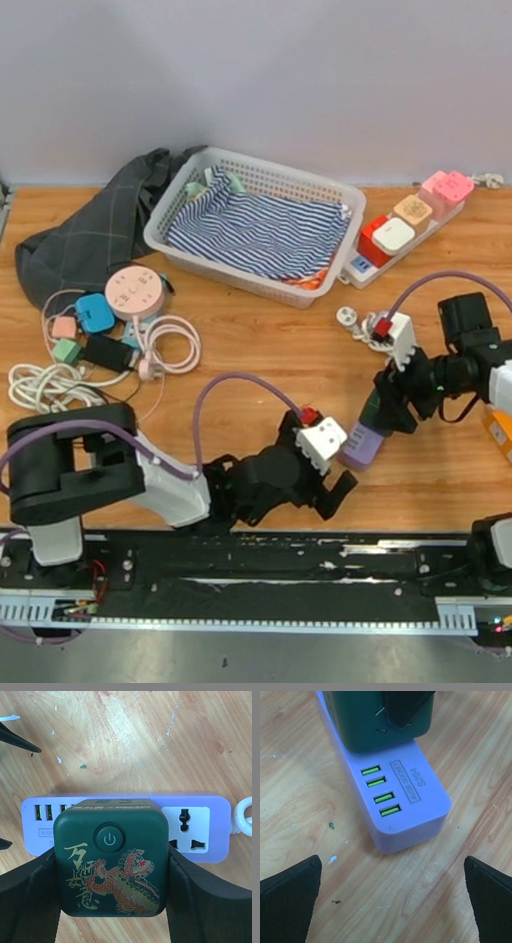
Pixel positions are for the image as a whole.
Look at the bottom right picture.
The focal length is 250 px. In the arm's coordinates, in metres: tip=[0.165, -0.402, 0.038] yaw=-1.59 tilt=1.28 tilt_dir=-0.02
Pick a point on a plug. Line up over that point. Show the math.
Plug: at (375, 719)
Spot straight below the gripper: (391, 870)
Gap right in the image ≈ -0.011 m
Gap up in the image ≈ 0.064 m
Image right, in the arm's axes = (cos(yaw), sin(yaw)) = (cos(-1.59), sin(-1.59)) = (-0.019, -1.000)
Image up, in the arm's axes = (-sin(yaw), cos(yaw)) = (1.000, -0.019)
Move = gap right × image right + gap up × image up = -0.011 × (-0.019, -1.000) + 0.064 × (1.000, -0.019) = (0.064, 0.010) m
New position = tip + move = (0.165, -0.402) + (0.064, 0.010) = (0.229, -0.392) m
Length of the move = √(0.064² + 0.010²) = 0.065 m
Already lined up (within 0.02 m)? 0.065 ≥ 0.02, so no
